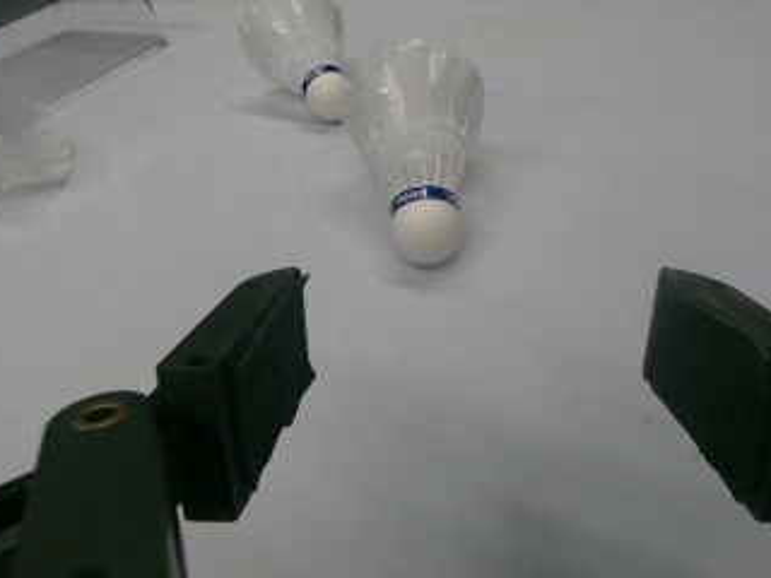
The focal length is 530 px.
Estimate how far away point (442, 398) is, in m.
0.156
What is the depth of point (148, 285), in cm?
21.3
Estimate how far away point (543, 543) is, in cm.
12.4
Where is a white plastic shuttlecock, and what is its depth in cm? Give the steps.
Location: (413, 104)
Edge pixels: (392, 229), (425, 44)
Span in the image = √((425 − 392)² + (229 − 44)²) = 188 px
Physical span ≈ 7.2 cm
Distance = focal length × physical span ÷ span in the image = 530 × 7.2 ÷ 188 = 20.3 cm
